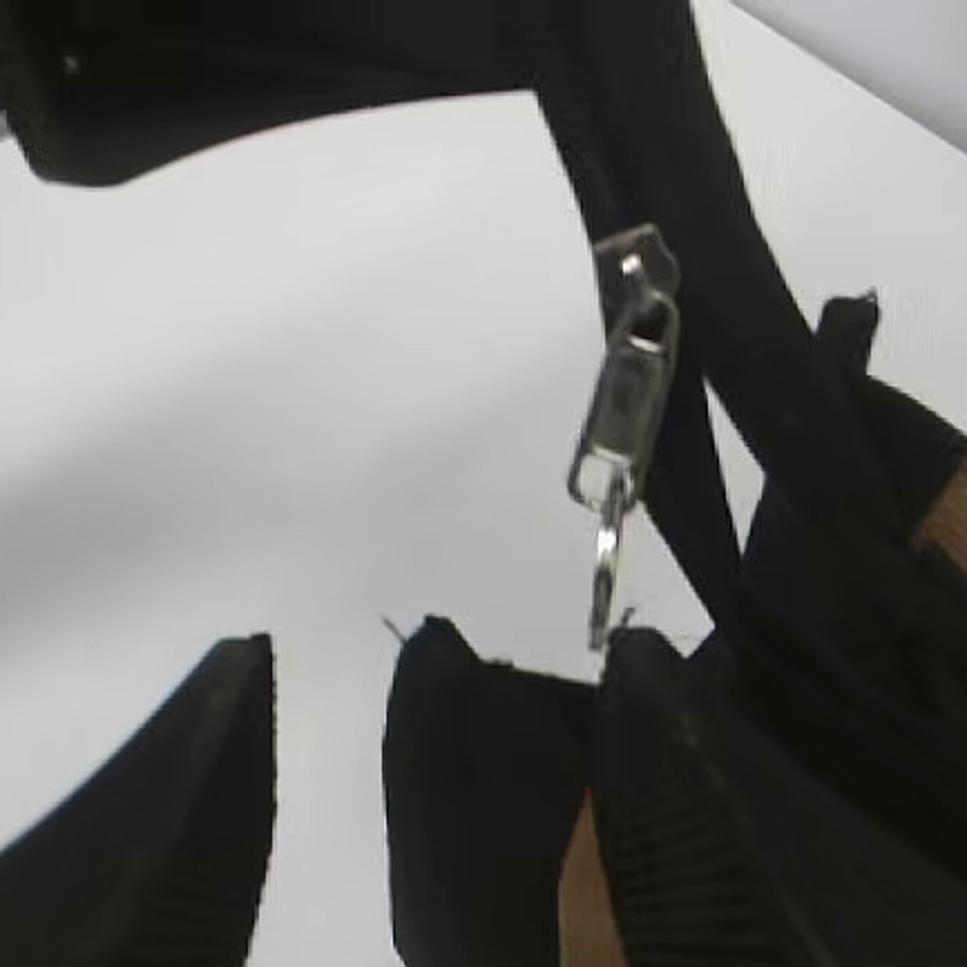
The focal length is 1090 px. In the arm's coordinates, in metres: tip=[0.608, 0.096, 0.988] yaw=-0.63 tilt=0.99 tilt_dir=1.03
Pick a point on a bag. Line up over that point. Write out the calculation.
Bag: pixel (479, 851)
Going straight down, the gripper lands at: (483, 867)
Gap right in the picture ≈ -0.001 m
Gap up in the picture ≈ 0.003 m
Picture right, in the arm's axes = (cos(yaw), sin(yaw)) = (cos(-0.63), sin(-0.63)) = (0.808, -0.589)
Picture up, in the arm's axes = (-sin(yaw), cos(yaw)) = (0.589, 0.808)
Move = gap right · picture right + gap up · picture up = -0.001 · (0.808, -0.589) + 0.003 · (0.589, 0.808) = (0.001, 0.003) m
Goal = tip + move = (0.608, 0.096) + (0.001, 0.003) = (0.609, 0.099) m
Length of the move = √(0.001² + 0.003²) = 0.003 m
Lined up before the move (within 0.02 m)? 0.003 < 0.02, so yes
